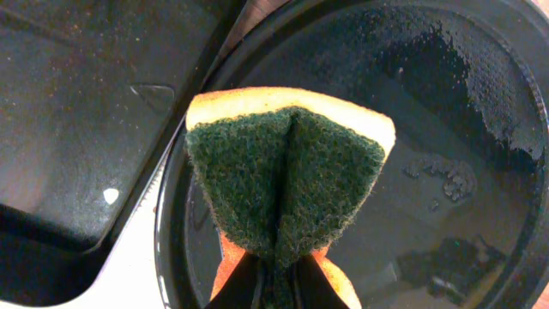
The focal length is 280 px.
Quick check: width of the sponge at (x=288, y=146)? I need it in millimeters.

49 millimeters, roughly.

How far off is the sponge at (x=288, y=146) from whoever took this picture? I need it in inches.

It's roughly 2.9 inches from the lens.

